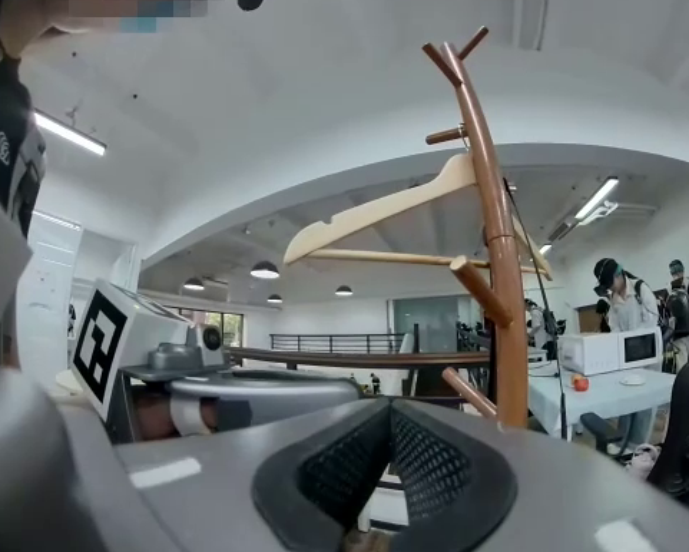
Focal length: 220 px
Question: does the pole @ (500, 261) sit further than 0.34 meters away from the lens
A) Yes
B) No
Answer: B)

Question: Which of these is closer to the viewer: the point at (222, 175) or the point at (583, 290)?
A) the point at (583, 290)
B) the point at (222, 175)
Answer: B)

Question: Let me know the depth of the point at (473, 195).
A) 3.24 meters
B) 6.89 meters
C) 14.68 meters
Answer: A)

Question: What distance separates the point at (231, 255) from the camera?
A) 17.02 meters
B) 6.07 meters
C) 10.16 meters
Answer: B)

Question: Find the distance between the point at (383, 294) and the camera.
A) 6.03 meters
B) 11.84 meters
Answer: A)

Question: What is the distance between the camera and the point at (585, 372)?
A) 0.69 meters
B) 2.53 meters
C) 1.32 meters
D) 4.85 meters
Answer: A)

